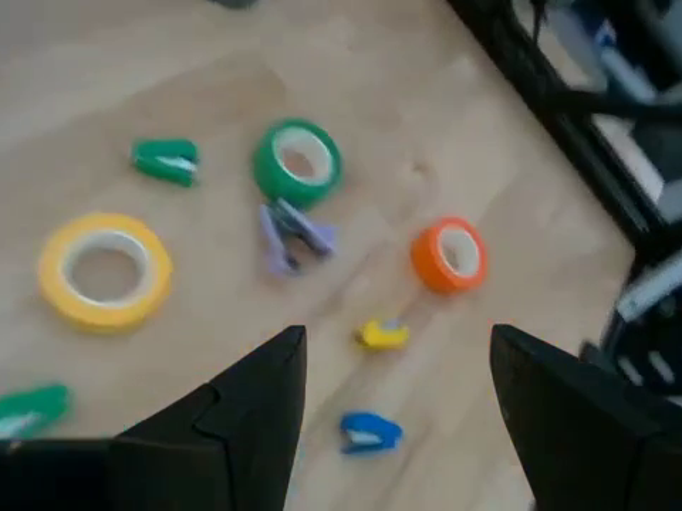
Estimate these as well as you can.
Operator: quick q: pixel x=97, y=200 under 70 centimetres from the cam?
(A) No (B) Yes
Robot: (B)
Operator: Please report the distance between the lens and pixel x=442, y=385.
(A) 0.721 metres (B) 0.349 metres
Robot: (B)
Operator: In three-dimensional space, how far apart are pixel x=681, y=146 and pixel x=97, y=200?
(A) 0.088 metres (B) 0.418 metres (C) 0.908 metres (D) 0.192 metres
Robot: (C)
